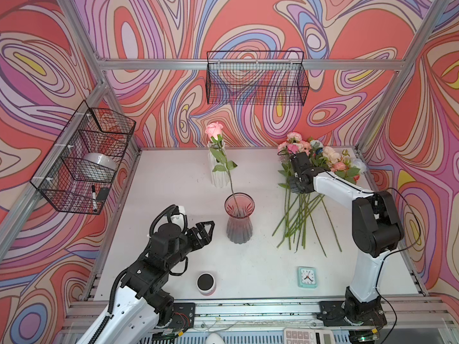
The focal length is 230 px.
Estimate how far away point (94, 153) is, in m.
0.760
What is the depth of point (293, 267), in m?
0.847
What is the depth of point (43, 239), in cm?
67.3
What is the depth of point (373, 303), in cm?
64.5
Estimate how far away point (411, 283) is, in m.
0.821
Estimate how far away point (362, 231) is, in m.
0.538
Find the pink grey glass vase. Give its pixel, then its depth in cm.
(239, 207), 82.0 cm
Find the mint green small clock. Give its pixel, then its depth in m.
(307, 276), 0.809 m
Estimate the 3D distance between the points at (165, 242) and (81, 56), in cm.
76.6
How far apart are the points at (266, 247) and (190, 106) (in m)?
0.710
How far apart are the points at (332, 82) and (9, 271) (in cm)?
124.2
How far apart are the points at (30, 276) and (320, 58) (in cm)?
119.8
